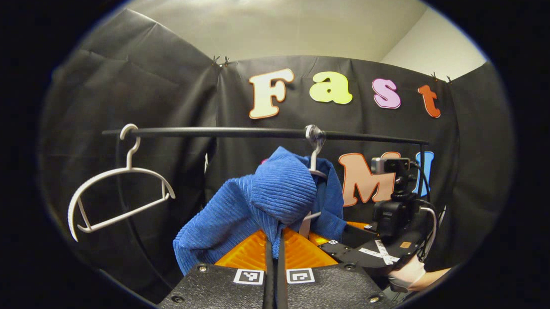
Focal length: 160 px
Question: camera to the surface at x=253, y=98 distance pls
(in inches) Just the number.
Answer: 33.8

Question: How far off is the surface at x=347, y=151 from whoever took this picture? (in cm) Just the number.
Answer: 71.0

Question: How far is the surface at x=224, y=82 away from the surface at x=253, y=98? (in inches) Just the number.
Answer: 11.0

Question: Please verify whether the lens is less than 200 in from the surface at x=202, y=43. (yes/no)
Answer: Yes.

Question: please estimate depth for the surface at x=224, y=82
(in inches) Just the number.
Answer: 36.2

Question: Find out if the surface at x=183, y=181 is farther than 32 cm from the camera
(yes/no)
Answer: Yes.

